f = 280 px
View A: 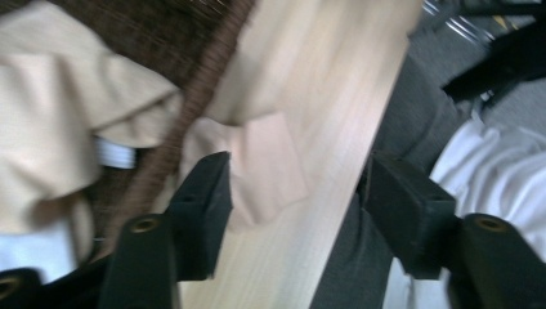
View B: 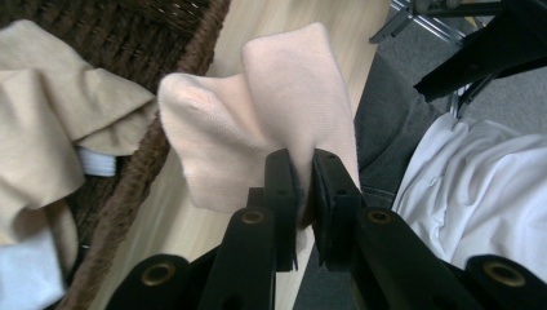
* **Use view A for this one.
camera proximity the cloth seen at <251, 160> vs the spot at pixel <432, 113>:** the cloth seen at <251, 160>
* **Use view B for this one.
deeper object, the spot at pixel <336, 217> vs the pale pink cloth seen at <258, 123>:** the pale pink cloth seen at <258, 123>
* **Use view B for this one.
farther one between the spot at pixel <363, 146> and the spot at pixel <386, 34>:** the spot at pixel <363, 146>
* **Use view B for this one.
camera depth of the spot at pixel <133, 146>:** 8.2 inches
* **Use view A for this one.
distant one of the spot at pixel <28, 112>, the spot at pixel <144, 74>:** the spot at pixel <144, 74>
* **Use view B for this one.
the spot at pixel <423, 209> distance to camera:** 13.2 inches
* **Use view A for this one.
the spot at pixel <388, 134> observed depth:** 14.4 inches
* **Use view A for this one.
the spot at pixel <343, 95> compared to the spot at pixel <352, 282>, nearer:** the spot at pixel <343, 95>
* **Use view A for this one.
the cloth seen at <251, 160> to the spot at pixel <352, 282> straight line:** 8.4 inches
